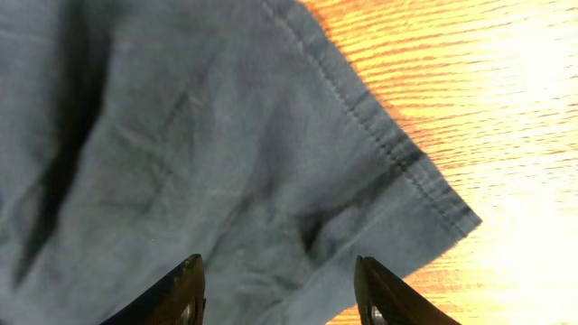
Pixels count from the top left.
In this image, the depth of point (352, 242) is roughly 0.141 m.
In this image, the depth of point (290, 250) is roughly 0.147 m.
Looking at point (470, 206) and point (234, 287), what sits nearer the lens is point (470, 206).
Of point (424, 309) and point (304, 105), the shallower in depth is point (424, 309).
